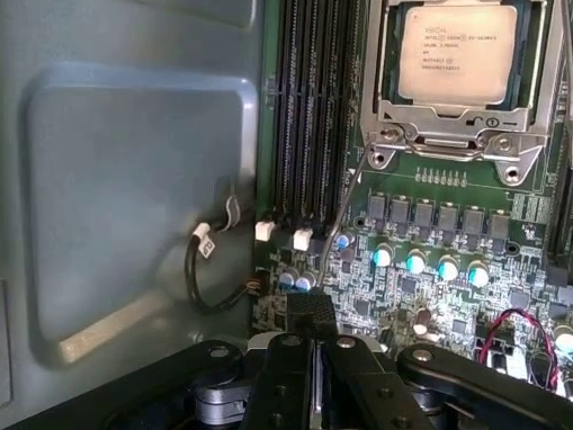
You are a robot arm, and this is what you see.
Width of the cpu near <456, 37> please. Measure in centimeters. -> 4.2 centimeters
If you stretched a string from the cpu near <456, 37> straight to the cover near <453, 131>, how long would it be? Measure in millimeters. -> 38 millimeters
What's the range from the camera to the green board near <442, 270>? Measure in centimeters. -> 19.3 centimeters
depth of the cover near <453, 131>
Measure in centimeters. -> 18.5 centimeters
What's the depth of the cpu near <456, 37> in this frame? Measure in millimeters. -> 177 millimeters
